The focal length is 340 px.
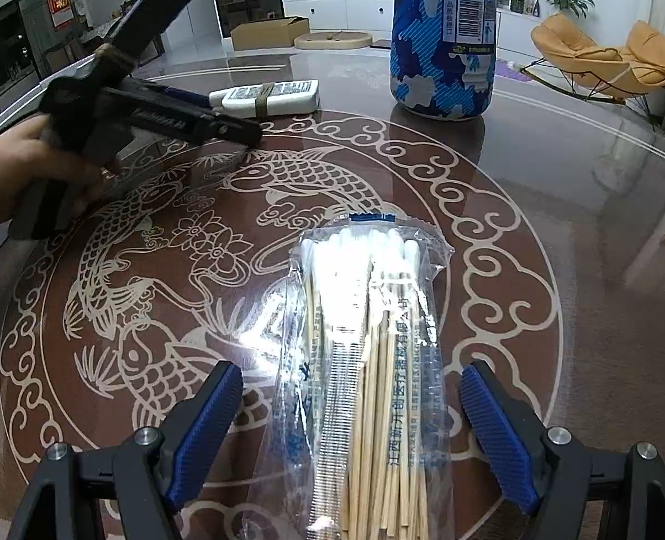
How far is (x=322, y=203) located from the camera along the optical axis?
0.193 meters

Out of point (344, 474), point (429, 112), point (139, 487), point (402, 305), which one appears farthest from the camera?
point (429, 112)

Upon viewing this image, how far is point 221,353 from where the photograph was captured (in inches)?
5.33

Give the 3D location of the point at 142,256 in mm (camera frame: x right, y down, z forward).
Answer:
(-112, -9, 179)

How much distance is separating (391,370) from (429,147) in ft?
0.599

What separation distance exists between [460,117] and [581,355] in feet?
0.684

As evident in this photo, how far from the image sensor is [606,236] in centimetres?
15.8

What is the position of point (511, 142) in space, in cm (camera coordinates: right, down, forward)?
(14.1, -10.4, 23.2)

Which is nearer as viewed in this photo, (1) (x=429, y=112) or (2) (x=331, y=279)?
(2) (x=331, y=279)

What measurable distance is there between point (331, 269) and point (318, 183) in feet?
0.311

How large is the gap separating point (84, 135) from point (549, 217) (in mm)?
297

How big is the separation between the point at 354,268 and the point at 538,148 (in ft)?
0.685

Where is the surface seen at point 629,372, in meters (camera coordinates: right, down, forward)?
(0.135, 0.046, 0.105)

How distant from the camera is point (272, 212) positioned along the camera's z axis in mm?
191

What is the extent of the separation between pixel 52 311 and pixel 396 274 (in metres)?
0.203

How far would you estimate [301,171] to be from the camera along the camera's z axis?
216 millimetres

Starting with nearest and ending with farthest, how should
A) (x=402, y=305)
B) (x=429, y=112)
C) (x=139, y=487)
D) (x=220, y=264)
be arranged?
(x=139, y=487) → (x=402, y=305) → (x=220, y=264) → (x=429, y=112)

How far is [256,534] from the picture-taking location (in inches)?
3.27

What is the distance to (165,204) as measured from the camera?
0.688ft

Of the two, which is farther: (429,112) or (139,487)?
(429,112)

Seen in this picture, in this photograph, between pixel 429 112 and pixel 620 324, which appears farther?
pixel 429 112

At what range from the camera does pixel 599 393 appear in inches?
4.08

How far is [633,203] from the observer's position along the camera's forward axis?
0.176 m
